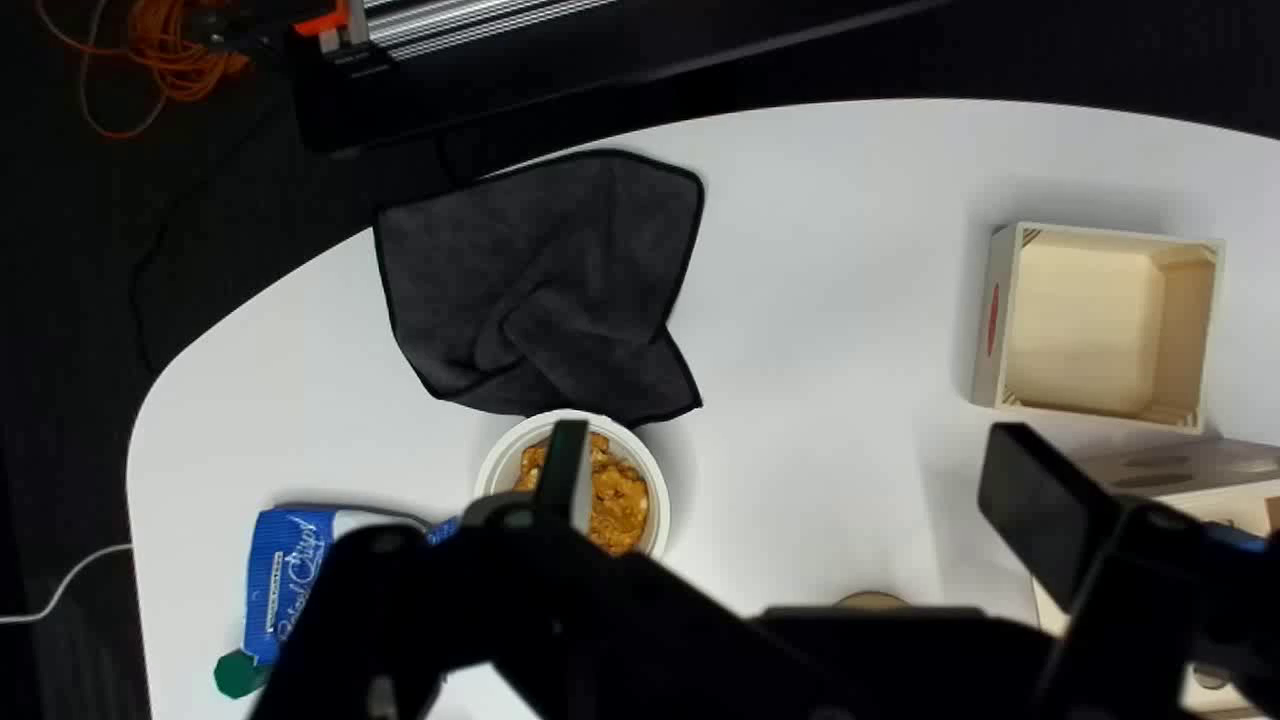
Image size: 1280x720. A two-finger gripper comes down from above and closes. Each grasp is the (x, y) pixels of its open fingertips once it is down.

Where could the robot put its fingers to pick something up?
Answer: [[1059, 213], [1059, 262]]

